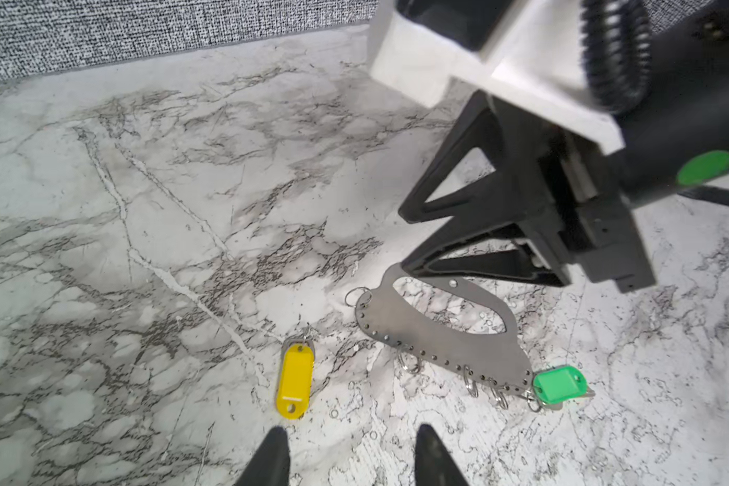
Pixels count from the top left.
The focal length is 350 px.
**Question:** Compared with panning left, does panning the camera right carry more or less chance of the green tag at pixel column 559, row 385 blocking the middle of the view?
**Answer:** more

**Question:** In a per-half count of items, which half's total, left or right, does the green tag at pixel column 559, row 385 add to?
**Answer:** right

